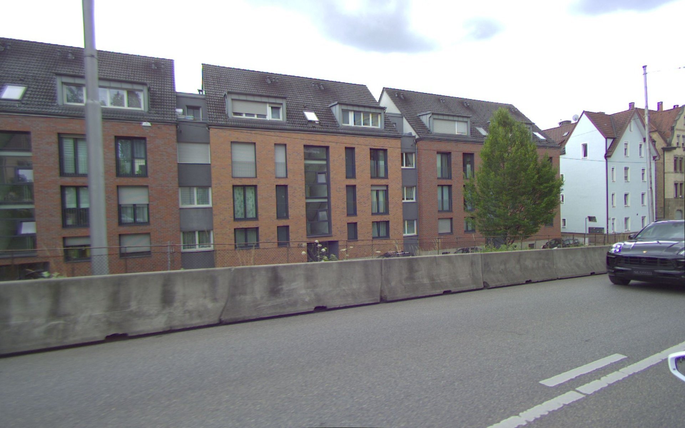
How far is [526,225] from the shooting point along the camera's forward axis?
15.7 m

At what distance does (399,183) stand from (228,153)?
13.4 m

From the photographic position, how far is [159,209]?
21369mm

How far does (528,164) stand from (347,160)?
46.4 feet

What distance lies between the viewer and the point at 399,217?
1127 inches

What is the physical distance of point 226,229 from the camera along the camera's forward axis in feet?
75.5

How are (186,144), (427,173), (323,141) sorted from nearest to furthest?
(186,144), (323,141), (427,173)

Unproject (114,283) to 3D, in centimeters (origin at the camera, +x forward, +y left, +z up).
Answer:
(482, 317, -88)

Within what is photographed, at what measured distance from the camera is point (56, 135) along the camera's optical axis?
19389mm

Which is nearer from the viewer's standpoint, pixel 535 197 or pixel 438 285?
pixel 438 285

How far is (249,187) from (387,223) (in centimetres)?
1101

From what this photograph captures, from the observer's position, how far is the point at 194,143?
75.3 feet

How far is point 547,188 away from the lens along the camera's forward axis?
15864 millimetres

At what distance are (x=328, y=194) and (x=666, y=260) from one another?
20444 millimetres

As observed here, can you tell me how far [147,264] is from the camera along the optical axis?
21.1 m

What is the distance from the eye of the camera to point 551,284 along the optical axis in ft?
28.5

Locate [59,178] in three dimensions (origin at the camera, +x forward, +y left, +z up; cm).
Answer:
(1930, 1571, 203)

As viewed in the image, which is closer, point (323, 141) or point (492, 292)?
point (492, 292)

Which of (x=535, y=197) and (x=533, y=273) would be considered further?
(x=535, y=197)

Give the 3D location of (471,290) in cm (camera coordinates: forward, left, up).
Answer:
(803, -288, -162)

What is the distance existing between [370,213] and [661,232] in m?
18.8

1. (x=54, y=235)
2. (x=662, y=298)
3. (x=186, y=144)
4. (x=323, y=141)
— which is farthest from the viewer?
(x=323, y=141)

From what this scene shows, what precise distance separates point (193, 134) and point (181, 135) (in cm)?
77
